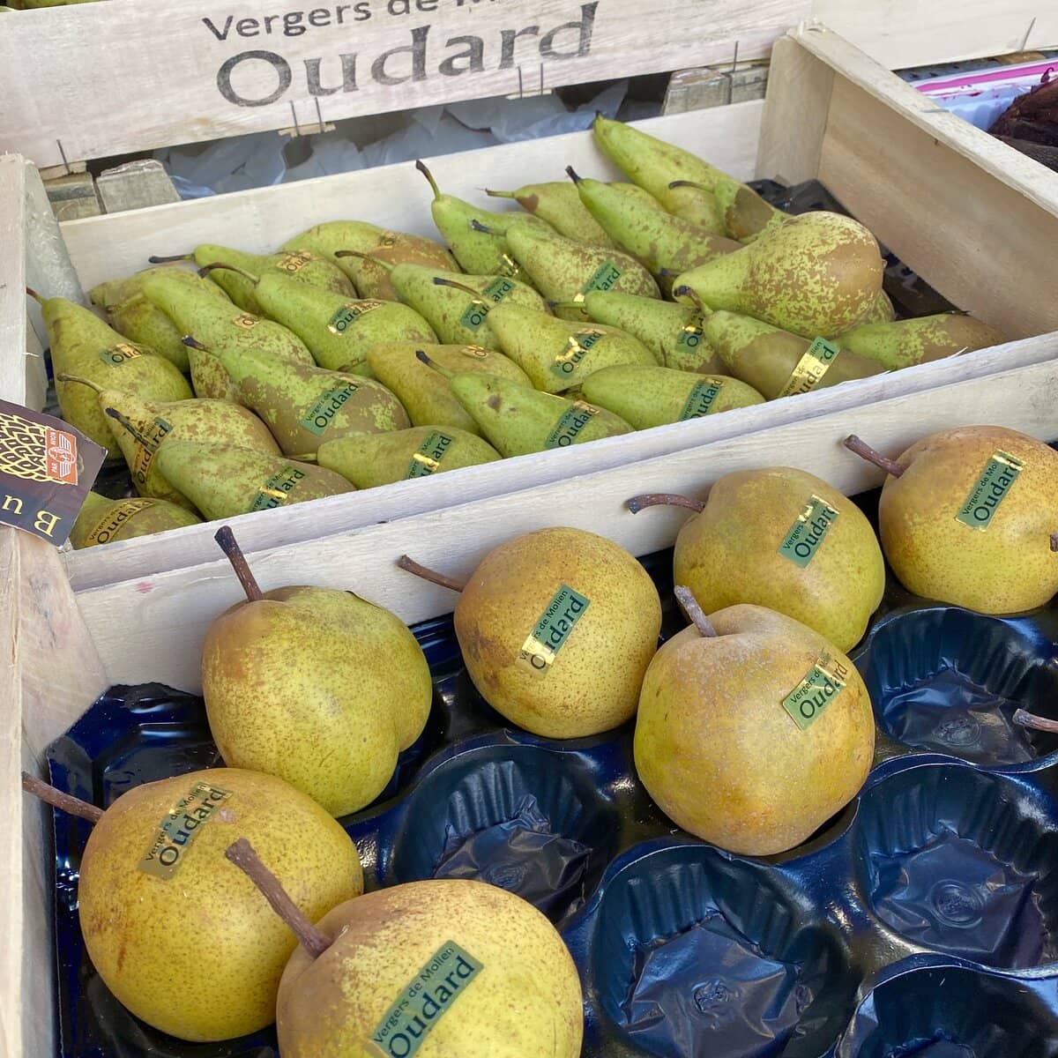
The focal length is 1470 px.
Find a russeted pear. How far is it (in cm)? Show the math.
Location: (203, 895)
Opposite edges: (108, 984), (308, 797)
Apparent span = √((308 − 108)² + (984 − 797)²) = 274 px
Real span ≈ 8.2 cm
Depth = focal length × real span ÷ apparent span = 1470 × 8.2 ÷ 274 = 44.0 cm
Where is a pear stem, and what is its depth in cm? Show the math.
Location: (277, 897)
Opposite edges: (232, 842), (323, 952)
Apparent span = √((323 − 232)² + (952 − 842)²) = 143 px
Real span ≈ 4.1 cm
Depth = focal length × real span ÷ apparent span = 1470 × 4.1 ÷ 143 = 42.1 cm
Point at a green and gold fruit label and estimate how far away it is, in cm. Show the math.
Location: (182, 830)
Opposite edges: (149, 873), (213, 786)
Apparent span = √((213 − 149)² + (873 − 786)²) = 108 px
Real span ≈ 3.3 cm
Depth = focal length × real span ÷ apparent span = 1470 × 3.3 ÷ 108 = 44.9 cm
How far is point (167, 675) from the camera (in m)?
0.557
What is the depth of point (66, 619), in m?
0.513
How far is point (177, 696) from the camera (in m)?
0.558
